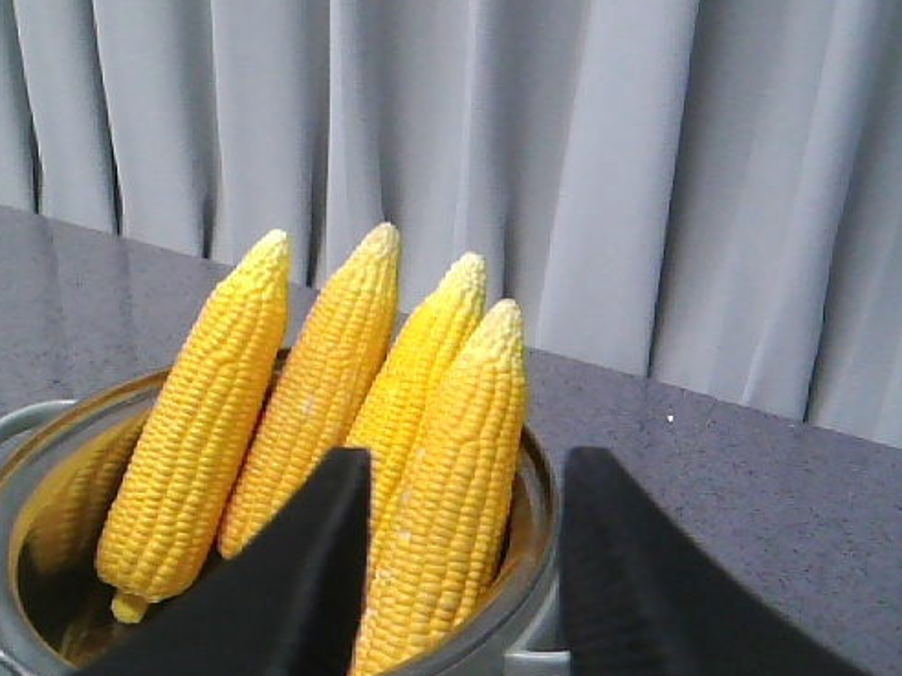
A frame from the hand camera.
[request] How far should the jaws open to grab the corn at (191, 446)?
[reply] 4.5 centimetres.
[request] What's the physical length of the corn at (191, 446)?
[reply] 19.1 centimetres.
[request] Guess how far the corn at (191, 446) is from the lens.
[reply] 41.5 centimetres.
